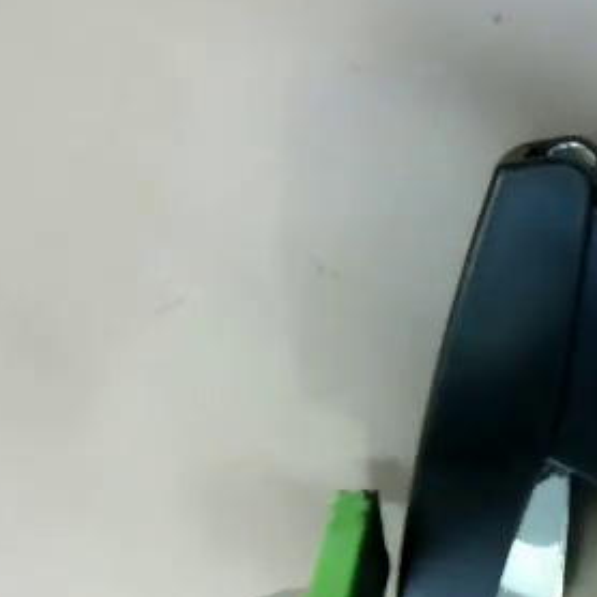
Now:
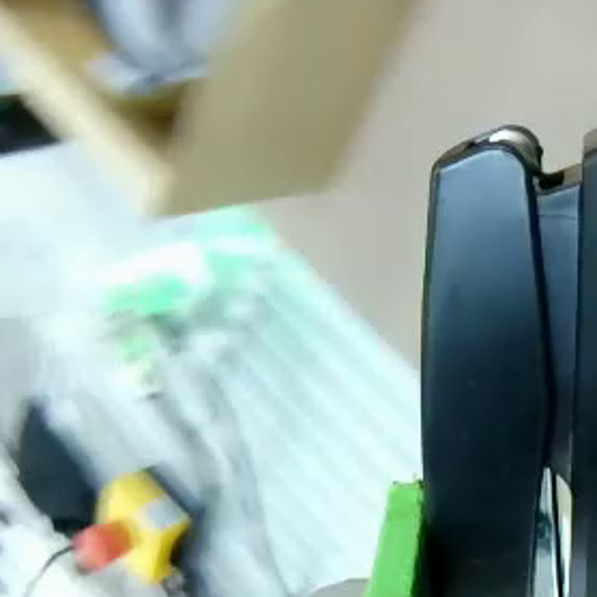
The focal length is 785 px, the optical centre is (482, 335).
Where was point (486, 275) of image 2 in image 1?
moved
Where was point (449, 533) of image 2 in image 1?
on the gripper
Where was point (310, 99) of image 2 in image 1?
out of view
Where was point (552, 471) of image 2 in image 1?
moved
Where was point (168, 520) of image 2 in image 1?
out of view
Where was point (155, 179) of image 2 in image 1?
out of view
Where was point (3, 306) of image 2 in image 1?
out of view
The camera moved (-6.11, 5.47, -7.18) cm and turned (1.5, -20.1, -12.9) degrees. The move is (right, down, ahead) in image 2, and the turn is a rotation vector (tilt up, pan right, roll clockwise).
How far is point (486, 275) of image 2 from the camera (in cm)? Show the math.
In image 1: it moved, so can't triangulate
Estimated depth ≈ 11.4 cm
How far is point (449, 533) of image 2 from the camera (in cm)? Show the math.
In image 1: it moves with the camera, so can't triangulate
Estimated depth ≈ 12.9 cm
